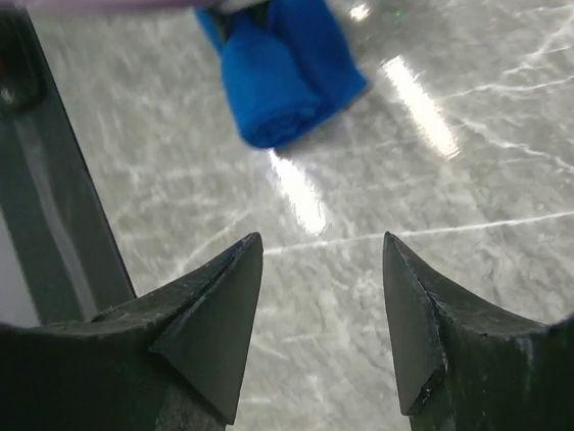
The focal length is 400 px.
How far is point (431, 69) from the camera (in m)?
0.327
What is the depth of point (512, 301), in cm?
29.4
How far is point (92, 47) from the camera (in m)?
0.434
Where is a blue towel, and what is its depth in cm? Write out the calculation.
Location: (291, 74)
Edges: (224, 84), (344, 40)
Apparent size = sqrt((344 - 224)**2 + (84 - 40)**2) = 128 px
Actual size ~ 10.9 cm
Distance from the camera = focal length * actual size / apparent size = 400 * 10.9 / 128 = 34.1 cm
